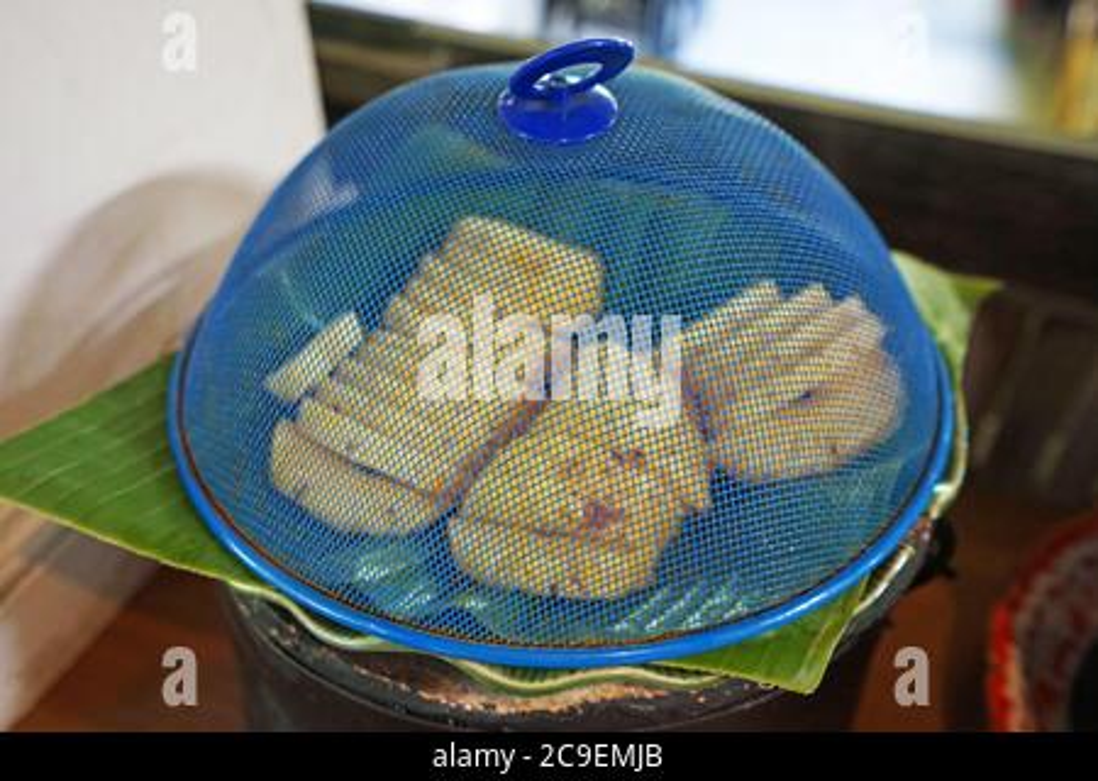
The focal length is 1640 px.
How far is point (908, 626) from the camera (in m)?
0.903
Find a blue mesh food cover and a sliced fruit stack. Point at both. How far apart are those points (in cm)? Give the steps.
Blue mesh food cover: at (557, 369), depth ≈ 62.4 cm
Sliced fruit stack: at (384, 399), depth ≈ 63.6 cm
Offset across the image ≈ 6.8 cm
Depth offset = 63.6 − 62.4 = 1.2 cm
Distance = √(offset across the image² + depth offset²) = √(6.8² + 1.2²) = 6.9 cm
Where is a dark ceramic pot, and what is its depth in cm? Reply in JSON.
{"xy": [474, 706], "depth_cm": 63.8}
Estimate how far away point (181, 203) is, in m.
0.826
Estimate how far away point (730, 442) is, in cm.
63.5
